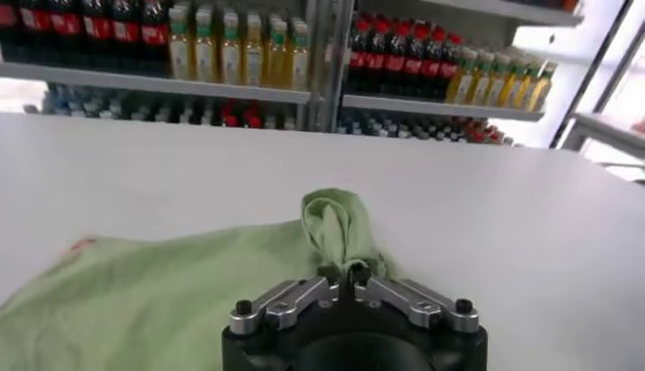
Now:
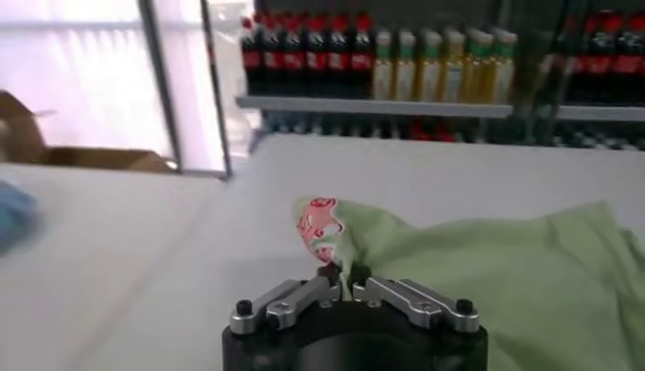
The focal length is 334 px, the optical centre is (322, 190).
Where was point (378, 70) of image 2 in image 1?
[174, 46]
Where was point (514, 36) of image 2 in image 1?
[305, 27]
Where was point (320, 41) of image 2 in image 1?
[99, 6]
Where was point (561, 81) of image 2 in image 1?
[341, 70]
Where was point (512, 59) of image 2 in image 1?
[306, 49]
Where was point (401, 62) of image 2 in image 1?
[198, 39]
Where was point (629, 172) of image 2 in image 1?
[341, 154]
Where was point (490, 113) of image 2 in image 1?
[293, 99]
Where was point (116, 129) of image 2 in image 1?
out of view
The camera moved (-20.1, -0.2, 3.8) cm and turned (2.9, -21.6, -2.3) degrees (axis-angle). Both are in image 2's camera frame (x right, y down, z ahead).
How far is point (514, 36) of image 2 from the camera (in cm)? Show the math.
Match in image 1: (305, 27)
Lens distortion: small
Corrected for the turn = (305, 27) rotated by (-2.9, 21.6, 2.3) degrees = (440, 41)
Disparity in x = 440 - 514 = -74 px
Pixels from centre = 440 - 322 = 118 px
Depth = (focal length * move right - pixels from centre * move ahead) / disparity = (334 * (-20.1) - 118 * 3.8) / (-74) = (-6713.4 - 448.4) / (-74) = -7161.8 / (-74) = 96.8 cm
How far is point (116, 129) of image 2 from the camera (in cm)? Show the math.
Match in image 1: out of view, so can't triangulate
Depth by eye: about 197.1 cm
